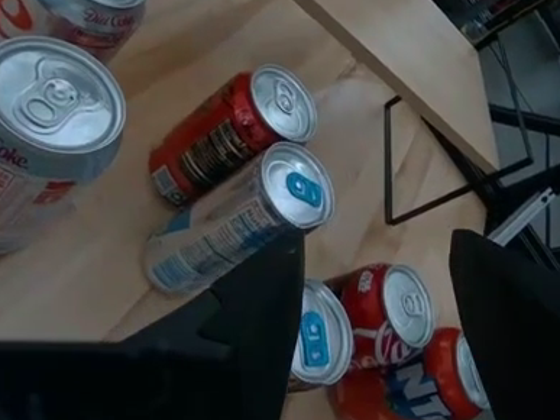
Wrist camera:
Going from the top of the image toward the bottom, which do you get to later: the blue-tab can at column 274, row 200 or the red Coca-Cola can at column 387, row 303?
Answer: The red Coca-Cola can.
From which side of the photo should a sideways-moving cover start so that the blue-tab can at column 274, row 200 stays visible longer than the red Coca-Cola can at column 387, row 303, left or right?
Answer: Right.
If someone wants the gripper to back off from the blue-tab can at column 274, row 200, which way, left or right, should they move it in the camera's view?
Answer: Right.
